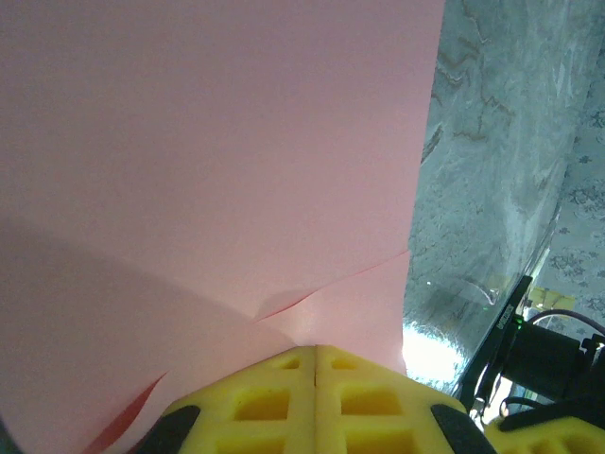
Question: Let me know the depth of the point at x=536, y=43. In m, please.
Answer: 0.195m

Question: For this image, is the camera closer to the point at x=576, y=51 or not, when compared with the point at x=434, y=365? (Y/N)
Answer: N

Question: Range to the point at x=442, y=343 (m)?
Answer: 0.211m

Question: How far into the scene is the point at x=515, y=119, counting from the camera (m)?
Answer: 0.203m

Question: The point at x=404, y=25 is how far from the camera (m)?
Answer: 0.090m

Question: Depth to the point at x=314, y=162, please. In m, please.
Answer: 0.077m

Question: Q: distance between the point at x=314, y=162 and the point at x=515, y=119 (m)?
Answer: 0.175m

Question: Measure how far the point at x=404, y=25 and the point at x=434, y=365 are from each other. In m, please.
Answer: 0.181m

